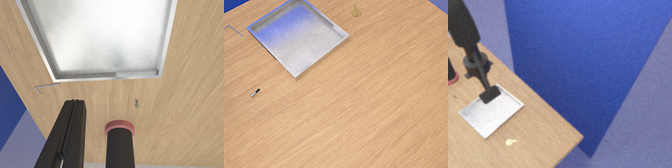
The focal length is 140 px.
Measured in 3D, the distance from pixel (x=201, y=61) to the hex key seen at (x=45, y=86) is 327 millimeters.
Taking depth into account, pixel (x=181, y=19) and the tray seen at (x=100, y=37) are 129 millimeters apart.
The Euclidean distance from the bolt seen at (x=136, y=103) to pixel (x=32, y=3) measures 275 millimeters.
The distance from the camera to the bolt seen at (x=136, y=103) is 331 millimeters.
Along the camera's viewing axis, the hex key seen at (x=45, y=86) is 306 millimeters out.
